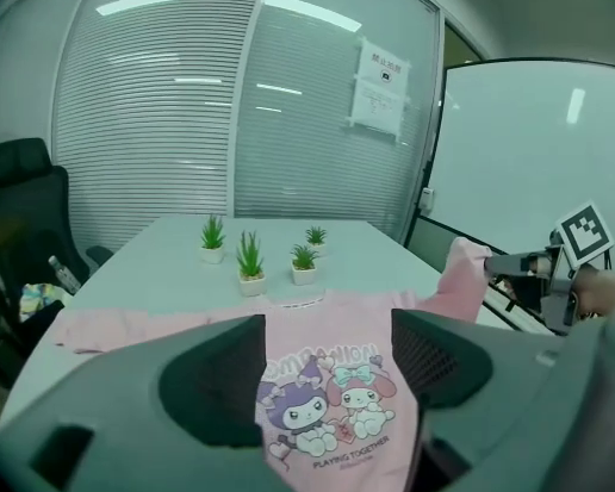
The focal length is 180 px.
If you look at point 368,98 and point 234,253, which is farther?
point 368,98

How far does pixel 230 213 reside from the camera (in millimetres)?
814

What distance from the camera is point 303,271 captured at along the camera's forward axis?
40.5 cm

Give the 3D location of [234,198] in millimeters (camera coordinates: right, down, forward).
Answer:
(-343, -216, 794)

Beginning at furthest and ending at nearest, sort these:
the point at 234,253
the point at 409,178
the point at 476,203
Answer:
the point at 409,178
the point at 476,203
the point at 234,253

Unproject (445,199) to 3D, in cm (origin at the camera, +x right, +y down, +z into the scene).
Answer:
(70.8, -22.9, 75.5)

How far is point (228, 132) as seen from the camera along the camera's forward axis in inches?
25.92

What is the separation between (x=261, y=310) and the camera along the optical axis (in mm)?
344

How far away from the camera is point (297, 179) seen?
83.5 centimetres

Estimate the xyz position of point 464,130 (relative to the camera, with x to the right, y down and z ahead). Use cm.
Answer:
(75.4, -55.0, 57.6)

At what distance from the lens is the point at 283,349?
269 mm

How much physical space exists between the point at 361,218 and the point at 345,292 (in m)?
0.723

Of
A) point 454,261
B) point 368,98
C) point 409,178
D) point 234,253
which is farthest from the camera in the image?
point 409,178

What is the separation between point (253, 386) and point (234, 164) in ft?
2.695

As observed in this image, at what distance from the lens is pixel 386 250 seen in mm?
634

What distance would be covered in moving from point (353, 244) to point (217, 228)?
1.502 ft

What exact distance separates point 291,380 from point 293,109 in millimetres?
920

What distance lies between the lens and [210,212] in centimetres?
79.9

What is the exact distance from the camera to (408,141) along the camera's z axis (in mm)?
870

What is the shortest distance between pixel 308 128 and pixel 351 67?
397 millimetres

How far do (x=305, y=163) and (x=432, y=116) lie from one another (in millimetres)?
896

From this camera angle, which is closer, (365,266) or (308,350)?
(308,350)

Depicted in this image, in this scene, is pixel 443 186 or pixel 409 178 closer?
pixel 443 186
